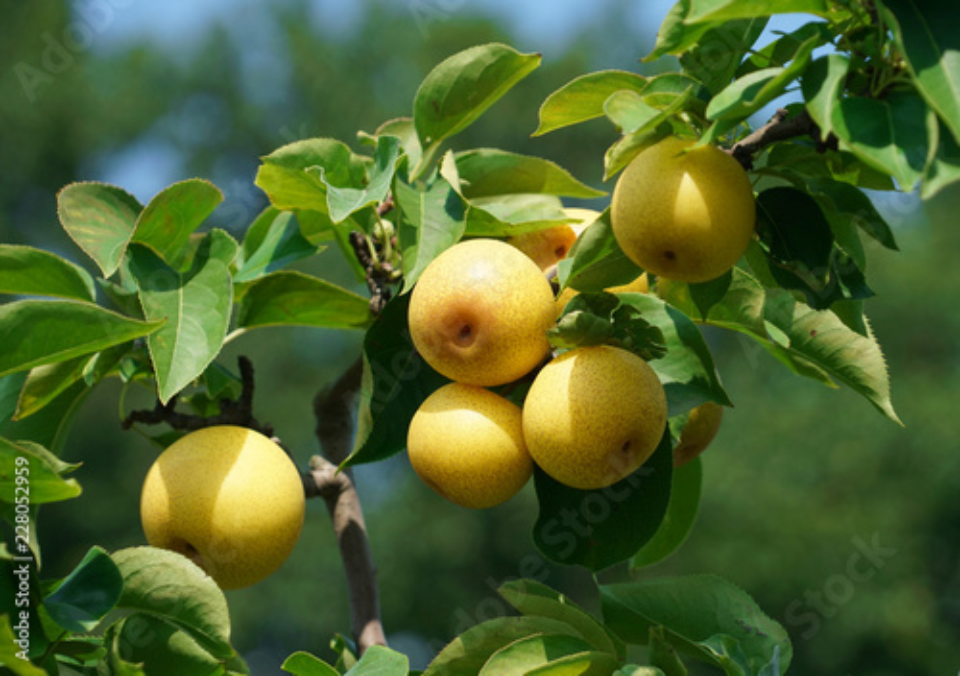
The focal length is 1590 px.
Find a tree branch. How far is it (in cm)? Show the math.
Location: (346, 506)
Opposite edges: (338, 379), (365, 648)
Size in the image = sqrt((365 - 338)^2 + (648 - 379)^2) = 270 px
Actual size ≈ 16.1 cm
Depth = focal length * actual size / size in the image = 1590 * 16.1 / 270 = 94.8 cm
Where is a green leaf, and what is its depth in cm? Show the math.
Location: (797, 337)
Opposite edges: (661, 279), (888, 381)
Size in the image = sqrt((888 - 661)^2 + (381 - 279)^2) = 249 px
Actual size ≈ 12.5 cm
Depth = focal length * actual size / size in the image = 1590 * 12.5 / 249 = 79.8 cm
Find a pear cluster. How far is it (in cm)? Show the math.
Location: (504, 348)
Opposite edges: (425, 269), (603, 486)
Size in the image = sqrt((603 - 425)^2 + (486 - 269)^2) = 281 px
Actual size ≈ 13.5 cm
Depth = focal length * actual size / size in the image = 1590 * 13.5 / 281 = 76.4 cm
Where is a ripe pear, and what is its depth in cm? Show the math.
Location: (225, 504)
Opposite edges: (154, 465), (296, 540)
Size in the image = sqrt((296 - 154)^2 + (540 - 465)^2) = 161 px
Actual size ≈ 8.2 cm
Depth = focal length * actual size / size in the image = 1590 * 8.2 / 161 = 81.0 cm
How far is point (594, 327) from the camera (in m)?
0.75
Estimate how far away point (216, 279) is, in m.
0.85
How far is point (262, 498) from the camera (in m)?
0.81
